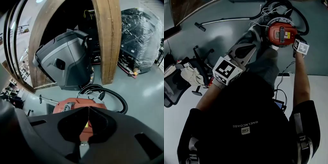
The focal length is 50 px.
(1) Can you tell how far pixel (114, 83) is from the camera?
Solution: 727 mm
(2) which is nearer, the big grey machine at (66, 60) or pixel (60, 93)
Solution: The big grey machine at (66, 60)
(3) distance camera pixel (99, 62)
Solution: 1024 mm
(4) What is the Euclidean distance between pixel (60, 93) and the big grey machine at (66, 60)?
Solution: 693 mm
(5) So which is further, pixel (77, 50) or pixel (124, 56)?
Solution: Pixel (124, 56)
